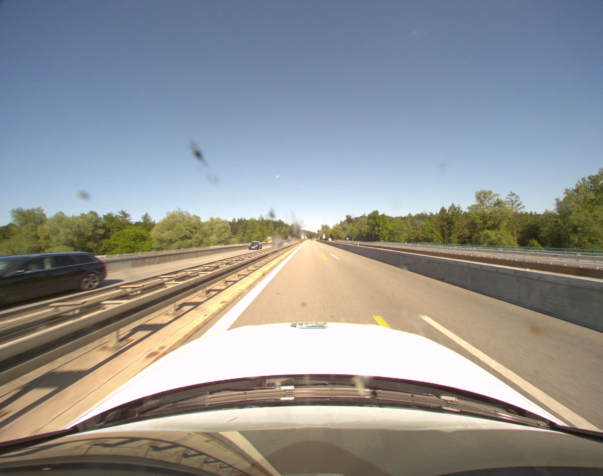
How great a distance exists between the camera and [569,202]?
66654 mm

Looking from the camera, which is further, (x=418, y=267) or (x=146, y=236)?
(x=146, y=236)

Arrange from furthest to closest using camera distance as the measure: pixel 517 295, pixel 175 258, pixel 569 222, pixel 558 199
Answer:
1. pixel 558 199
2. pixel 569 222
3. pixel 175 258
4. pixel 517 295

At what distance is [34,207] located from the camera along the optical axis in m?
55.4

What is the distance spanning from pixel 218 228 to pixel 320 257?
4995 cm

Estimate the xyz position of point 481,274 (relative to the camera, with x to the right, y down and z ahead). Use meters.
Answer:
(4.76, 1.01, 6.12)

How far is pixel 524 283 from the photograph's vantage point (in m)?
4.91

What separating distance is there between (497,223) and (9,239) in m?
130

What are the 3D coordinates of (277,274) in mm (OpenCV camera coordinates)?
(-1161, 1546, 9288)

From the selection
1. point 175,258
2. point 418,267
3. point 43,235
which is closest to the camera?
point 418,267

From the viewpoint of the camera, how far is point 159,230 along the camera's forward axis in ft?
193

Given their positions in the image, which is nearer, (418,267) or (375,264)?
(418,267)

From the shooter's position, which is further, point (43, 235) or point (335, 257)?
point (43, 235)

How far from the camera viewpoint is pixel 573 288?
13.1 ft

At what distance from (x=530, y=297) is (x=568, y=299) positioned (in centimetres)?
71

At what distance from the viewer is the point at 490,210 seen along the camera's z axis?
67867mm

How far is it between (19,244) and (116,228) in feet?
74.0

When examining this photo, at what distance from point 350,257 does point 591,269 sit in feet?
37.4

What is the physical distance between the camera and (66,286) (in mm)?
7455

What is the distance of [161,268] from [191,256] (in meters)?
7.73

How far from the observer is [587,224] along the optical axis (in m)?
62.8

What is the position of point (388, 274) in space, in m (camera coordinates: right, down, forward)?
(3.36, 1.51, 9.15)

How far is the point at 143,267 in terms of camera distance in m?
10.8
